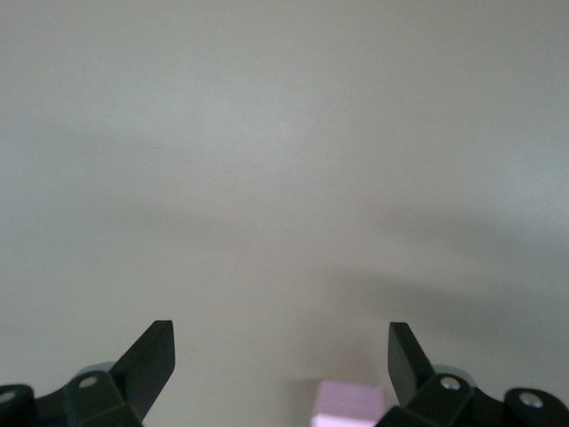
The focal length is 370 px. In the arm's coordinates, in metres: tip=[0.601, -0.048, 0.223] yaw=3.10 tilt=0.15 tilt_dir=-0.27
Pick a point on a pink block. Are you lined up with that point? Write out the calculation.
Pink block: at (345, 403)
Spot straight below the gripper: (326, 252)
Gap right in the picture ≈ 0.019 m
Gap up in the picture ≈ -0.145 m
Picture right, in the arm's axes = (cos(yaw), sin(yaw)) = (cos(3.10), sin(3.10)) = (-0.999, 0.042)
Picture up, in the arm's axes = (-sin(yaw), cos(yaw)) = (-0.042, -0.999)
Move = gap right × picture right + gap up × picture up = 0.019 × (-0.999, 0.042) + (-0.145) × (-0.042, -0.999) = (-0.013, 0.146) m
New position = tip + move = (0.601, -0.048) + (-0.013, 0.146) = (0.588, 0.098) m
Distance to move = √((-0.013)² + 0.146²) = 0.147 m
Lined up (within 0.02 m)? 0.147 ≥ 0.02, so no
